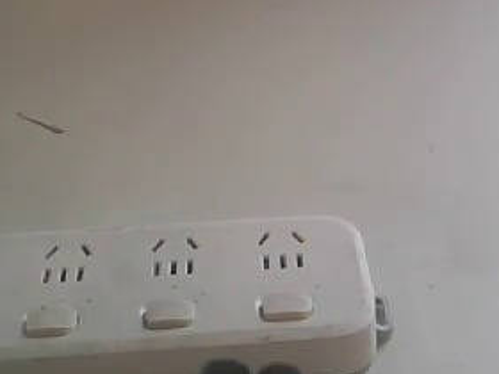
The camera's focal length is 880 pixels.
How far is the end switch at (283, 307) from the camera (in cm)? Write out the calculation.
True size ≈ 1.8 cm
Edge pixels: (259, 307), (312, 307)
Size in pixels = 312 − 259 = 53 px
Distance = focal length × true size ÷ size in pixels = 880 × 1.8 ÷ 53 = 29.9 cm
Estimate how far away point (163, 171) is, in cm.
40.4
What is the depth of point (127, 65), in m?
0.50
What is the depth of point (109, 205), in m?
0.39
